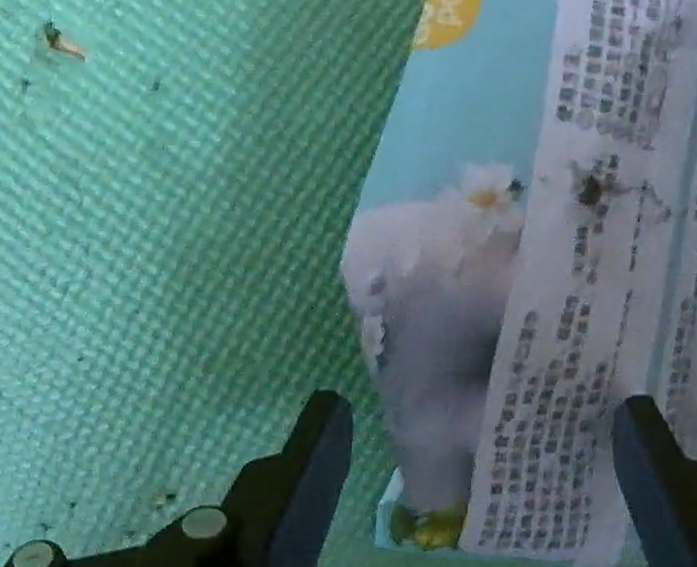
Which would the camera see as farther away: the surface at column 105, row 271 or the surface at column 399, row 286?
the surface at column 105, row 271
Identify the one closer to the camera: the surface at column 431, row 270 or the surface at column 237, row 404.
the surface at column 431, row 270
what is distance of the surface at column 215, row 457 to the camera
15.6 centimeters
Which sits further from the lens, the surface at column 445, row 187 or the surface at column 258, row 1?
the surface at column 258, row 1
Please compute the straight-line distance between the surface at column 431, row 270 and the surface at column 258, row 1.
8.8 centimeters
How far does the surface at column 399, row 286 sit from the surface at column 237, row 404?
6.6 centimeters
